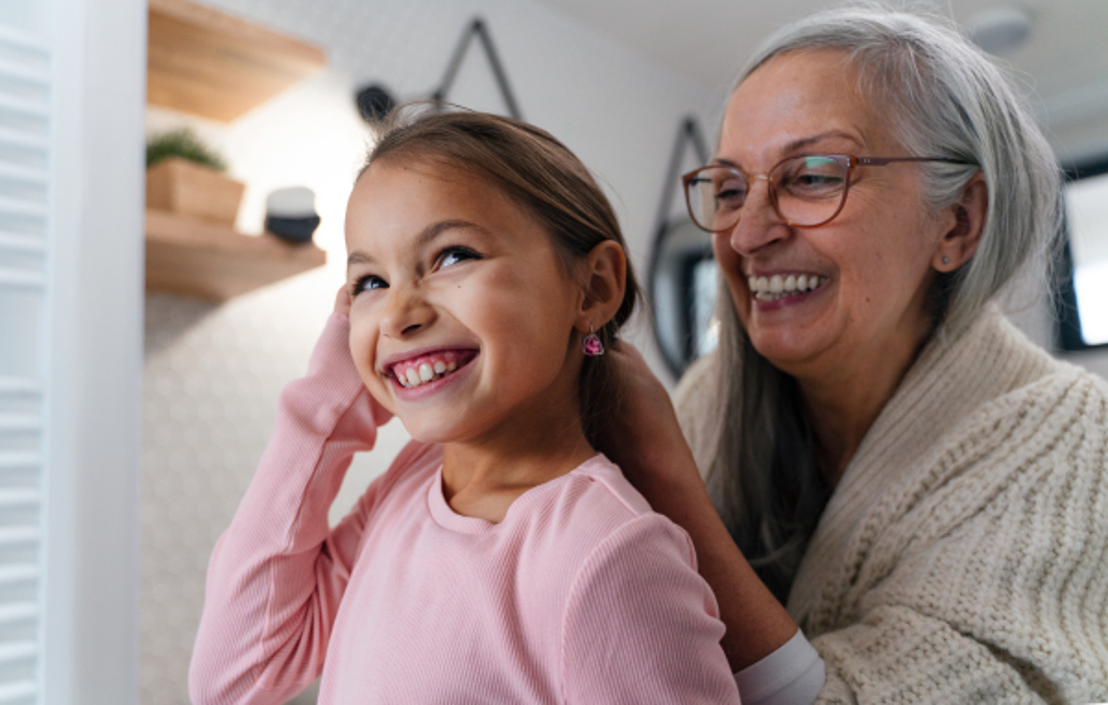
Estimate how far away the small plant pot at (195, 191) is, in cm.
80.3
